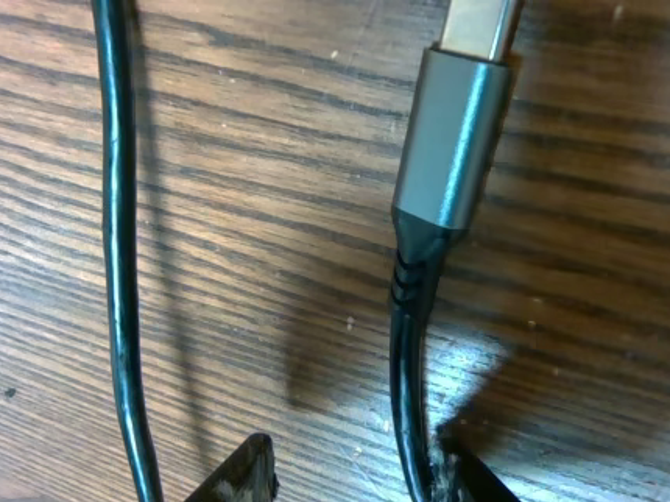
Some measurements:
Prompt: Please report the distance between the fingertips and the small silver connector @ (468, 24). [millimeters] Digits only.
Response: 75

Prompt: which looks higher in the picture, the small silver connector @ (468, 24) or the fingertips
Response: the small silver connector @ (468, 24)

